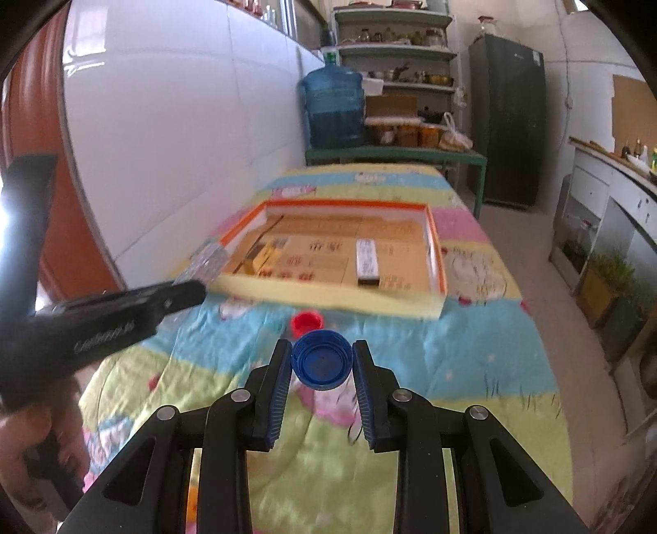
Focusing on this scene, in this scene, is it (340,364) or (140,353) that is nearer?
(340,364)

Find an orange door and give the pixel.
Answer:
(29,102)

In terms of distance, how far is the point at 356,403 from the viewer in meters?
0.180

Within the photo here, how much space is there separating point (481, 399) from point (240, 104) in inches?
28.18

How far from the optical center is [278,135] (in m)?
0.734

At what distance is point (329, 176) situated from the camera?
675 mm

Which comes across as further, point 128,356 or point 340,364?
point 128,356

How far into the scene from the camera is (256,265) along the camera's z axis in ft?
1.069

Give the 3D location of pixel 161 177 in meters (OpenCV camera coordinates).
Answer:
(-0.261, -0.168, 0.323)

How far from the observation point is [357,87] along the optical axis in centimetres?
84.2

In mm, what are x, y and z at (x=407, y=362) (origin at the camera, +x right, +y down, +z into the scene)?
(73, 70, 204)

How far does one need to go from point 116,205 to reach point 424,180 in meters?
0.668

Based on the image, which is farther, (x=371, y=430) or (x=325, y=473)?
(x=325, y=473)

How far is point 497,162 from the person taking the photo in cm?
148.2

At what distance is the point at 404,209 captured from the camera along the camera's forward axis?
39.7 centimetres

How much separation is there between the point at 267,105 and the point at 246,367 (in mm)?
749

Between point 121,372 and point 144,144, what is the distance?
0.320 metres

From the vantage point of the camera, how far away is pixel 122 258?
10.68 inches
